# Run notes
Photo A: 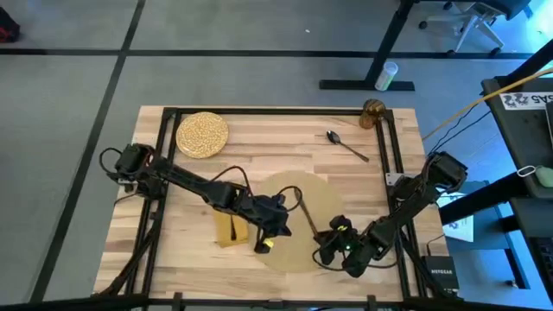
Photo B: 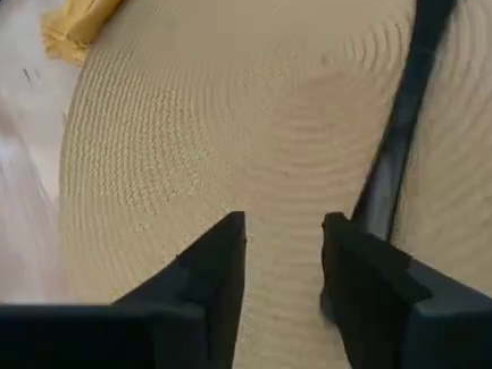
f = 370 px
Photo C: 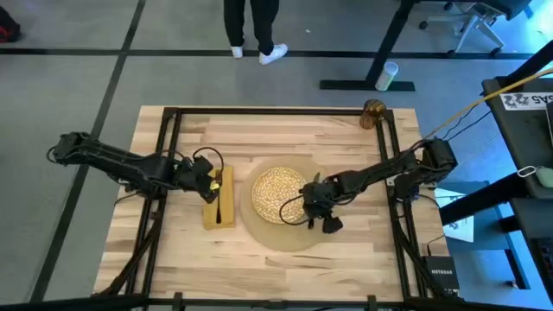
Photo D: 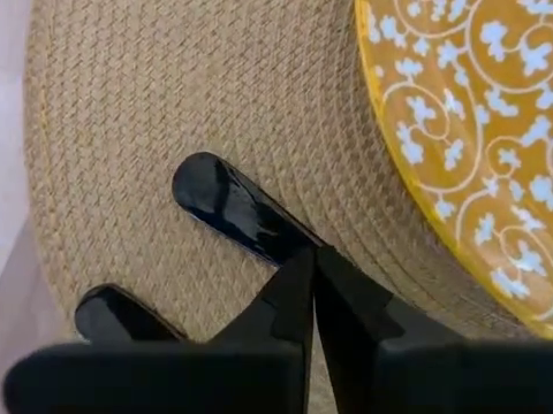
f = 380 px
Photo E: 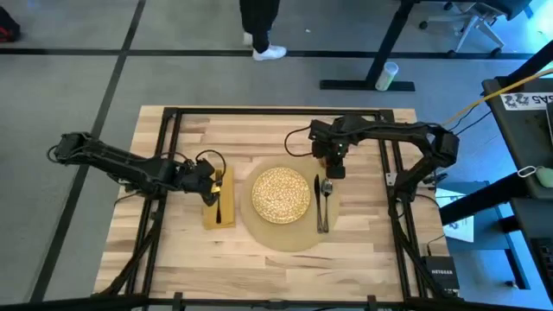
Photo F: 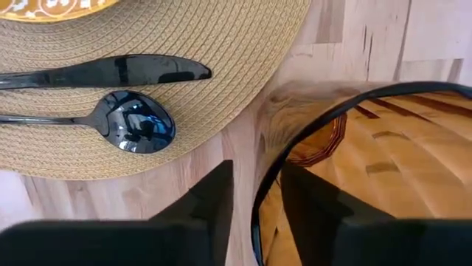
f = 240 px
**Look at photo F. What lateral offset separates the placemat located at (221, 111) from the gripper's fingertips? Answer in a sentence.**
The lateral offset of the placemat located at (221, 111) from the gripper fingertips is 20 millimetres left.

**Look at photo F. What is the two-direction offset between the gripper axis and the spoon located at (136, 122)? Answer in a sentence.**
Centering the claw on the spoon located at (136, 122) means moving it 74 millimetres left and 8 millimetres up.

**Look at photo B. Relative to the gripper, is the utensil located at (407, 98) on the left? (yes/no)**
no

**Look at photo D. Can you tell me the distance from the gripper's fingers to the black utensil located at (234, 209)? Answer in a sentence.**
The black utensil located at (234, 209) is located 29 millimetres from the end effector's fingertips.

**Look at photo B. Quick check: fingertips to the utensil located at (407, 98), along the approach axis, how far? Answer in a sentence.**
Along where the gripper points, the separation between its tips and the utensil located at (407, 98) is 53 millimetres.

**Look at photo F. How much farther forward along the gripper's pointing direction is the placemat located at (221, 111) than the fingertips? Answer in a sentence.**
The along-axis distance from the fingertips to the placemat located at (221, 111) works out to 74 millimetres.

